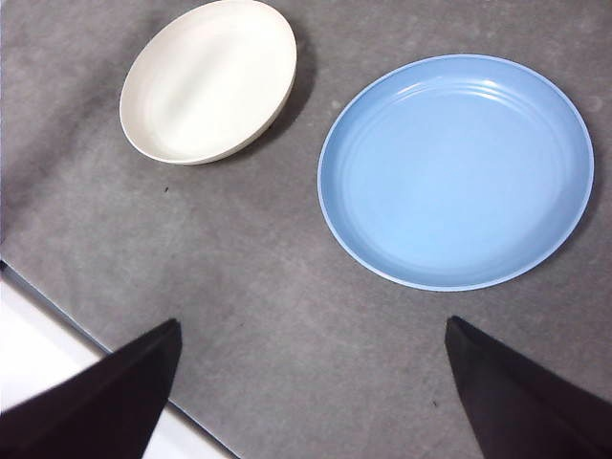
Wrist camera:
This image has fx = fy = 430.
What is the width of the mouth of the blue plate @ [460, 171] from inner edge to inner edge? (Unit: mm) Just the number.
191
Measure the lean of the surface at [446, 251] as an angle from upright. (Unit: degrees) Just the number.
87
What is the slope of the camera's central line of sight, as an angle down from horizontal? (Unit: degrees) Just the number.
62
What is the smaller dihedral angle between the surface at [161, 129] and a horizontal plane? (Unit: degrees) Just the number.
15
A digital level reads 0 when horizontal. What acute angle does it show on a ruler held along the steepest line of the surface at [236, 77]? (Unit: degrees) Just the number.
9
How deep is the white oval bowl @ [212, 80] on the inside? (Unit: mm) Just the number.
22
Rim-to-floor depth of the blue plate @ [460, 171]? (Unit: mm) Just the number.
17
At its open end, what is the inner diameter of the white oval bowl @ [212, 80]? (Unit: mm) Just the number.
186
